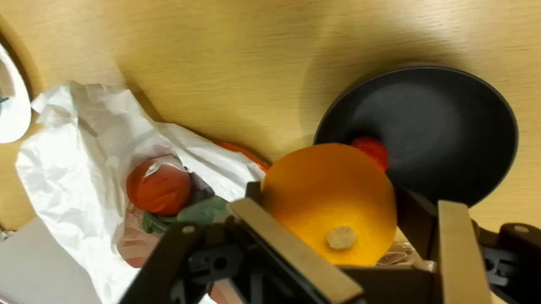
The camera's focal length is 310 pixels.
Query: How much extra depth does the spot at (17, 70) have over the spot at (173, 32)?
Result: 5.5 cm.
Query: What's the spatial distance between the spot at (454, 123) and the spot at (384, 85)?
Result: 8.1 cm.
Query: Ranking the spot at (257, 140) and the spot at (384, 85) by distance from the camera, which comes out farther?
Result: The spot at (257, 140).
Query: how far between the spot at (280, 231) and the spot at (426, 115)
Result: 27.6 cm.
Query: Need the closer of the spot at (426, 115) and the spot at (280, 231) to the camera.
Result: The spot at (280, 231).
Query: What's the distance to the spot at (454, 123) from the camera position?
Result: 31.3 cm.
